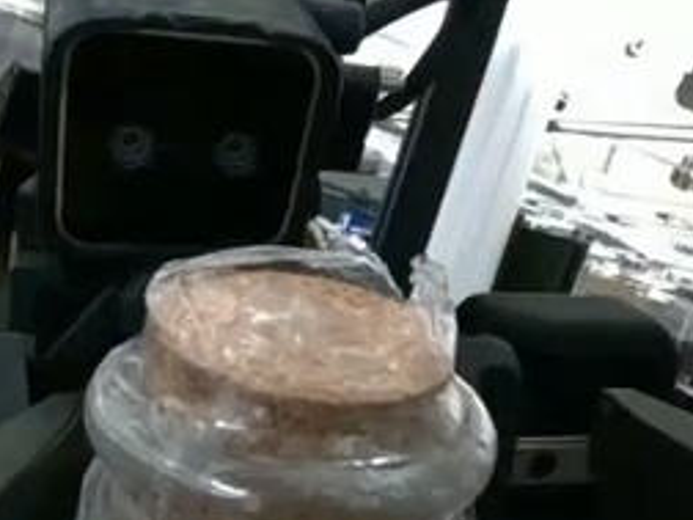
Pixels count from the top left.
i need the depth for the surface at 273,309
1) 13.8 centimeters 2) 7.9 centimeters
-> 2)
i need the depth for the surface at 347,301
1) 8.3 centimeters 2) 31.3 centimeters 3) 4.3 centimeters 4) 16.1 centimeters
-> 1)
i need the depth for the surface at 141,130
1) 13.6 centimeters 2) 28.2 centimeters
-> 1)
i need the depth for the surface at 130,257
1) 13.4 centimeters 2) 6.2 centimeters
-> 1)
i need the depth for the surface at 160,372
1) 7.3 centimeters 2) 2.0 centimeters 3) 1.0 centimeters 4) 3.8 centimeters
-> 1)
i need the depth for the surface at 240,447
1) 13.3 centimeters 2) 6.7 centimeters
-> 2)
